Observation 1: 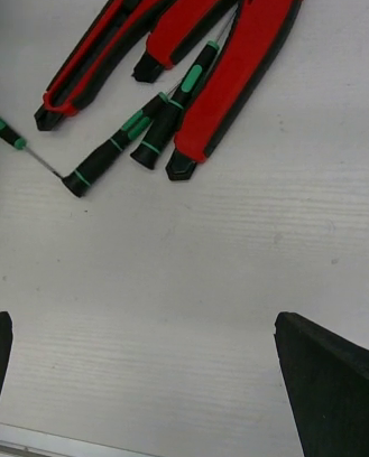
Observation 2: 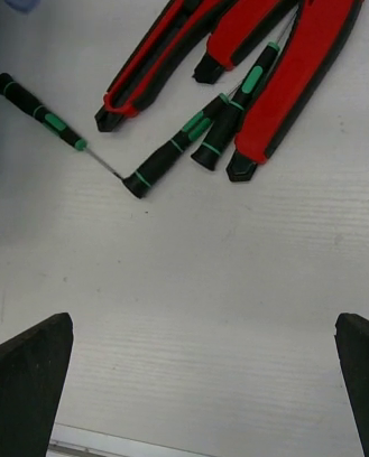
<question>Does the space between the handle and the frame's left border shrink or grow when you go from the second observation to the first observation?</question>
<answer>Shrink.</answer>
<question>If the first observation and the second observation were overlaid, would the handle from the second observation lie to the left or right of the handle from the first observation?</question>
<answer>Right.</answer>
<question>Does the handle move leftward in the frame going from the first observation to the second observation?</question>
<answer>No.</answer>
